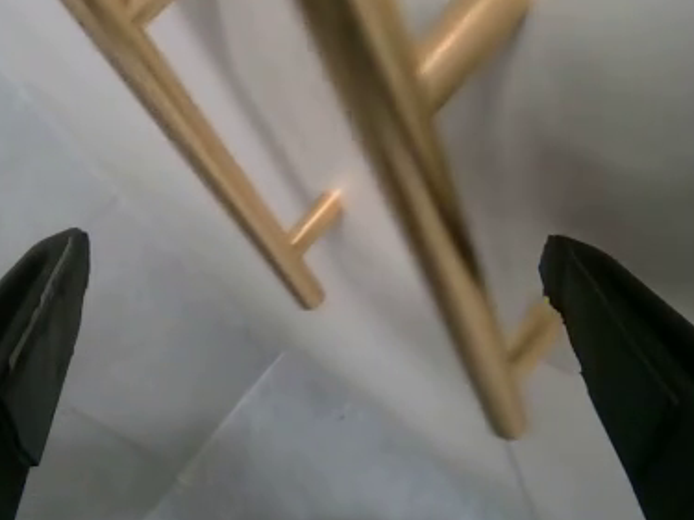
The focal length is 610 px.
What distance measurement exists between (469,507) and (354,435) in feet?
0.549

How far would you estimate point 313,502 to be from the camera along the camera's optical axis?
0.775 meters

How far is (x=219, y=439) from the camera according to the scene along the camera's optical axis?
852 millimetres

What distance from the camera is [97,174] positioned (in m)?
0.551

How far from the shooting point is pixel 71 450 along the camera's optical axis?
2.218ft

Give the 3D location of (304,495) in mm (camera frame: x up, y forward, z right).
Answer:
(-305, 784, -56)

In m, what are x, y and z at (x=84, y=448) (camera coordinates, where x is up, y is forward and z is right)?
(-0.225, 0.690, -0.312)

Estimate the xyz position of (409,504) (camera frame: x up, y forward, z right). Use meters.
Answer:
(-0.293, 0.737, 0.074)

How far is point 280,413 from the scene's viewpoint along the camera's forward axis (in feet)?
2.812

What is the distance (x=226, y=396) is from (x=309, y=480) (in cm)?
15.8

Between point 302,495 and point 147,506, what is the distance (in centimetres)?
22.1

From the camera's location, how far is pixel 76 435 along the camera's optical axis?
2.213 ft

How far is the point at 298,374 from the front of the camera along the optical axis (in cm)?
87.2

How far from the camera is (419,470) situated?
75.6 centimetres

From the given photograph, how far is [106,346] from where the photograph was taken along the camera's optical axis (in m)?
0.651
